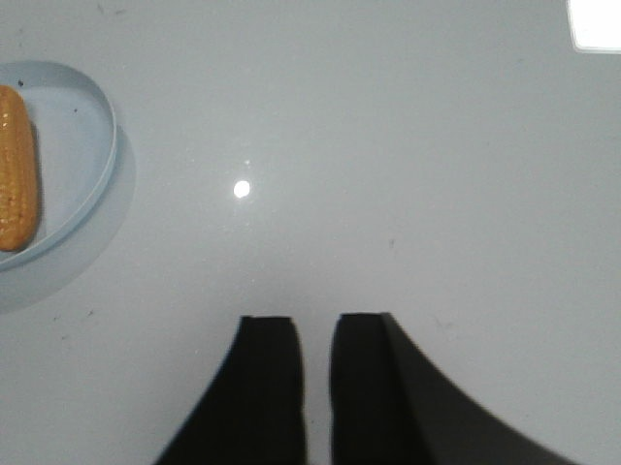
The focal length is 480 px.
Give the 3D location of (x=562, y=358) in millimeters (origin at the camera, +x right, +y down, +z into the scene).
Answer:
(150, 81, 284)

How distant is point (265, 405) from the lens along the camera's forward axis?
7.9 centimetres

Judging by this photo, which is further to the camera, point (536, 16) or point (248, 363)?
point (536, 16)

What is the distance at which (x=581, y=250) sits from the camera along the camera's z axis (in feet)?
1.028

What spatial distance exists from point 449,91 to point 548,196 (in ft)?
0.367

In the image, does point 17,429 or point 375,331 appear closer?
point 375,331

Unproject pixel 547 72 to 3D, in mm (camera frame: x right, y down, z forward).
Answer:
(191, -118, 383)

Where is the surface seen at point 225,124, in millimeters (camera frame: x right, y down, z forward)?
(-65, -77, 381)

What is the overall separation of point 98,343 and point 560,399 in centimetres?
27.9

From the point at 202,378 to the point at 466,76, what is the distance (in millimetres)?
301

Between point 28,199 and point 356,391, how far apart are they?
1.036ft

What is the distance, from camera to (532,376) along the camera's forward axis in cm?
28.0

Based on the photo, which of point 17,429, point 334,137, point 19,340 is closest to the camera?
point 17,429

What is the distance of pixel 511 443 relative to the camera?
71mm

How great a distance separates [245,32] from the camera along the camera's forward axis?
1.395ft

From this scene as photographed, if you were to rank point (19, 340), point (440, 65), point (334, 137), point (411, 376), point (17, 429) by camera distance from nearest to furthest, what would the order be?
point (411, 376), point (17, 429), point (19, 340), point (334, 137), point (440, 65)

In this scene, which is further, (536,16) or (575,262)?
(536,16)

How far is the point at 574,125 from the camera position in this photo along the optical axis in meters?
0.358

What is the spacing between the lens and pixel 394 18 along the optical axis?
1.379 feet

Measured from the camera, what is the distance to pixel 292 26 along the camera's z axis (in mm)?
424

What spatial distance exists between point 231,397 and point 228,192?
27.8 centimetres

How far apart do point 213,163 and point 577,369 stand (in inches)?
10.87

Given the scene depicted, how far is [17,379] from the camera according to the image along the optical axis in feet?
0.976
